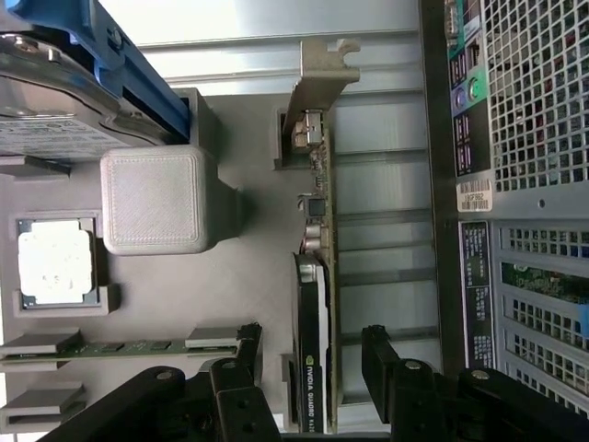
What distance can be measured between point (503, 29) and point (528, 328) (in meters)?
0.152

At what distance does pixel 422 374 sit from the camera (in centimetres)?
9.9

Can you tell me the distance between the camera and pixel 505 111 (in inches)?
6.75

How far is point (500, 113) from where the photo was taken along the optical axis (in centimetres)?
17.7

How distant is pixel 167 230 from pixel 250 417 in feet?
0.160

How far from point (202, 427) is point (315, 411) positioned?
0.084 meters

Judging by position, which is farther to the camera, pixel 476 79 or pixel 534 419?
pixel 476 79

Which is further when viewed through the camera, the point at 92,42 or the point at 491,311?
the point at 491,311

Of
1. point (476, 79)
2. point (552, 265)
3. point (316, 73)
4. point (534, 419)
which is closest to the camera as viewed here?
point (534, 419)

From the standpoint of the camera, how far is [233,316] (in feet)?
0.780

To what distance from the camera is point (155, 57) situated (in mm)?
240

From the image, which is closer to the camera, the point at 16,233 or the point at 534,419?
the point at 534,419

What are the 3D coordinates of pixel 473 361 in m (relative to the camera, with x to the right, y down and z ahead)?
(0.114, 0.086, 0.227)

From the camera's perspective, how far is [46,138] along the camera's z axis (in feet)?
0.528

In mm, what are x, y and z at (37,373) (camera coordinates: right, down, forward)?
(-168, 97, 234)

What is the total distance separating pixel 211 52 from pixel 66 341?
0.675 ft

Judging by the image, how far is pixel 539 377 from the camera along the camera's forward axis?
7.34 inches

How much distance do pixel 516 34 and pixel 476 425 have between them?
0.538ft

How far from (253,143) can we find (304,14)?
0.308ft

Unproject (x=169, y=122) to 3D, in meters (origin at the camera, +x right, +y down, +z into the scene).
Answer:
(-0.058, -0.049, 0.169)

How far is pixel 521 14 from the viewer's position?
0.160m

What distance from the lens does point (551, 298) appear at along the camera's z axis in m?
0.176

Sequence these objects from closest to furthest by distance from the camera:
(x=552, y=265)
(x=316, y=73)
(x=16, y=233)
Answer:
(x=316, y=73) → (x=552, y=265) → (x=16, y=233)
